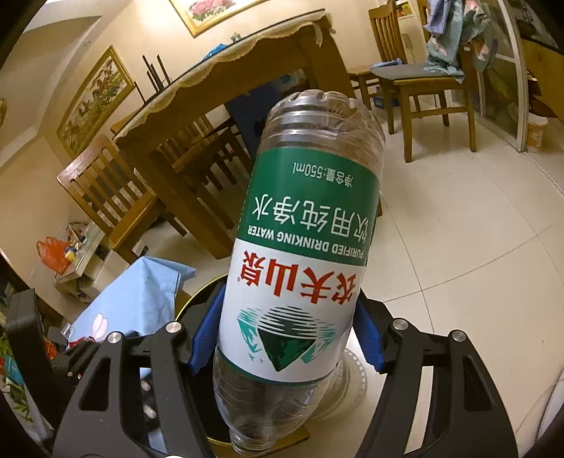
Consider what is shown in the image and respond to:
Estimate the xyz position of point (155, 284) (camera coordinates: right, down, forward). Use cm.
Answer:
(-25.5, 11.3, 36.2)

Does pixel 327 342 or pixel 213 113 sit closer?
pixel 327 342

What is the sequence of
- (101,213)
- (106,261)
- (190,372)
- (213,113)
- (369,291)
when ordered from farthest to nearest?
(213,113) > (106,261) > (101,213) > (369,291) > (190,372)

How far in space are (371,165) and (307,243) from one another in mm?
46

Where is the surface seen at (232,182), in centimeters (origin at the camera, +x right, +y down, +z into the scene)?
(-40.7, -34.6, 162.3)

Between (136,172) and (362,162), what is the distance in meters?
1.404

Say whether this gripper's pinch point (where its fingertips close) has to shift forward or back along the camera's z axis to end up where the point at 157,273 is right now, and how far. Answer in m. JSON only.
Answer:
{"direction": "forward", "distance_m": 0.266}

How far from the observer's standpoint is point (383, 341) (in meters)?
0.066

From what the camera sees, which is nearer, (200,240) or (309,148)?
(309,148)

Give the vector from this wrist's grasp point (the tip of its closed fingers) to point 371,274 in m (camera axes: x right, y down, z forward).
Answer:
(0.292, 0.124, 0.555)

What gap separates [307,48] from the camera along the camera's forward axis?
1.400 ft

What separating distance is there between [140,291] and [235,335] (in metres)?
0.377

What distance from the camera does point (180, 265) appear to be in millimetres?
470

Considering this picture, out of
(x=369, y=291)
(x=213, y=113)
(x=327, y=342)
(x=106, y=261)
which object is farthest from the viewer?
(x=213, y=113)

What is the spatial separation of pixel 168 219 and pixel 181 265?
3.302 ft

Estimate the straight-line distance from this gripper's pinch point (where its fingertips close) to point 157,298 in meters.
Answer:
0.322

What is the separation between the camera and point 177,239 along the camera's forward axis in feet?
4.716

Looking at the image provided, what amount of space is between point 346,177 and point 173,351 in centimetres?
9.5

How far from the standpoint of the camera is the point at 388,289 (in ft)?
2.036

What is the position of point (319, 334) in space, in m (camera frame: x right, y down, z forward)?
(0.014, 0.044, 0.080)

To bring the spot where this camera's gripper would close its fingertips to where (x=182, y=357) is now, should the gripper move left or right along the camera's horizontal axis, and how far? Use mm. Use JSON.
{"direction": "left", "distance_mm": 38}

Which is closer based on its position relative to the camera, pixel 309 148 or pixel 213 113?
pixel 309 148

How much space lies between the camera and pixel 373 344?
7.0cm

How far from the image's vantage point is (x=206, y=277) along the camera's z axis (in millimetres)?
1034

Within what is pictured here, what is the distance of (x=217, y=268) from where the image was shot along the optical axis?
1.049m

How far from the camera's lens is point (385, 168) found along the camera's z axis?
3.328ft

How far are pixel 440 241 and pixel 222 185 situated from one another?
1539 millimetres
